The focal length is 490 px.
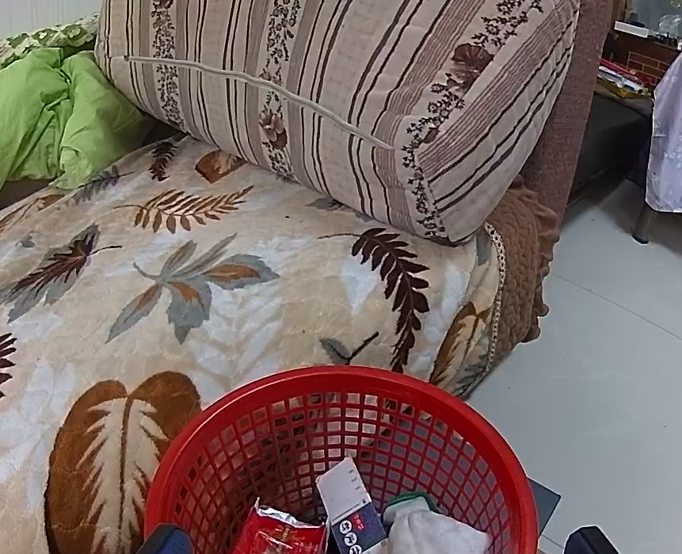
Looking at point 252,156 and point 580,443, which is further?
point 580,443

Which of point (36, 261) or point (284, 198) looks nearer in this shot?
point (36, 261)

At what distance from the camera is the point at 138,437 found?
11.06 inches

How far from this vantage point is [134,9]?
25.94 inches

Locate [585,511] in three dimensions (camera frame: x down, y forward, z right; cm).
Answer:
(37.2, 66.2, 40.8)

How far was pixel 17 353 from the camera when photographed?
344mm

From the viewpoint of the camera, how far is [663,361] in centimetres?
99.3

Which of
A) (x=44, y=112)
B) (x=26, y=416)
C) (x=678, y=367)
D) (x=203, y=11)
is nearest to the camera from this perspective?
(x=26, y=416)

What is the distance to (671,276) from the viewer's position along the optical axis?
137.1cm

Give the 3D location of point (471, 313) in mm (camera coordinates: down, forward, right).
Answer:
(38, 520, 143)

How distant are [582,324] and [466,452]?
0.979 m

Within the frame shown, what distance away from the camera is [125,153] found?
0.791 metres

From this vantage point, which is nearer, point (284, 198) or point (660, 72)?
point (284, 198)

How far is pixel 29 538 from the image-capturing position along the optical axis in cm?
21.4

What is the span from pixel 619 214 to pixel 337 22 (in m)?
1.749

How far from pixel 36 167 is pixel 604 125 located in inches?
69.05

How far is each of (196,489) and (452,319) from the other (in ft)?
1.016

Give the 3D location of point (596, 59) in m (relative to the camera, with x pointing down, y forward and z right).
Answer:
(-0.382, 0.663, 0.397)

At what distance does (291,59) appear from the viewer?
0.519 m

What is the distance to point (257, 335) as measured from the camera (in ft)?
1.200

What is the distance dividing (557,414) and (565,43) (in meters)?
0.712

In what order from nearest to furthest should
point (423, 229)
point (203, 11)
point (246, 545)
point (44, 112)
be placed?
point (246, 545) → point (423, 229) → point (203, 11) → point (44, 112)

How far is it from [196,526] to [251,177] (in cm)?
51.9
